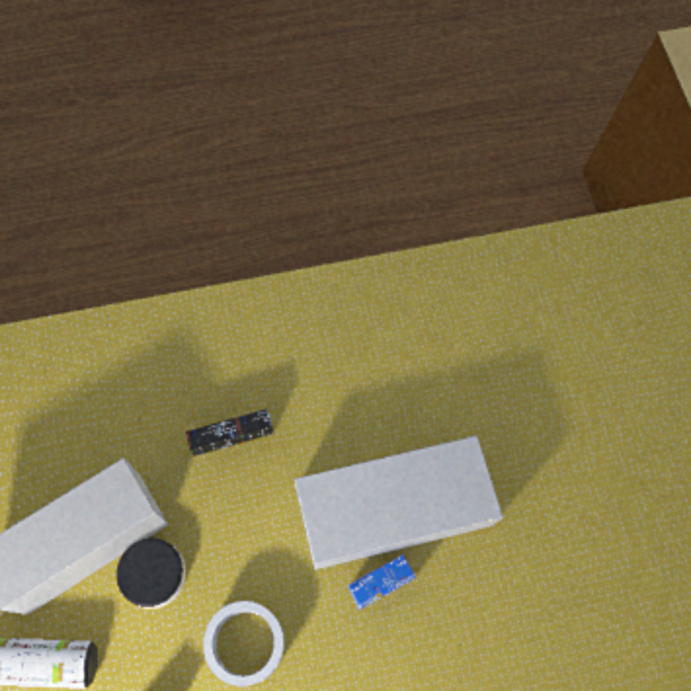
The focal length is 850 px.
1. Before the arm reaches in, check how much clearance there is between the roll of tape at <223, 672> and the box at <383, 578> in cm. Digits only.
10
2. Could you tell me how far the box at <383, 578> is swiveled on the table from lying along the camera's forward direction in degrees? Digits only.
56
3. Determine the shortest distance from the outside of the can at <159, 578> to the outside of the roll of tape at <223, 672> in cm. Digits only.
6
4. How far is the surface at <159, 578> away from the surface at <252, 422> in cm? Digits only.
23
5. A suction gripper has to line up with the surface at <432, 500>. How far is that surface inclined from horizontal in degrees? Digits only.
0
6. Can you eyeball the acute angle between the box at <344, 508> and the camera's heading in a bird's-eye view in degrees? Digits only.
71
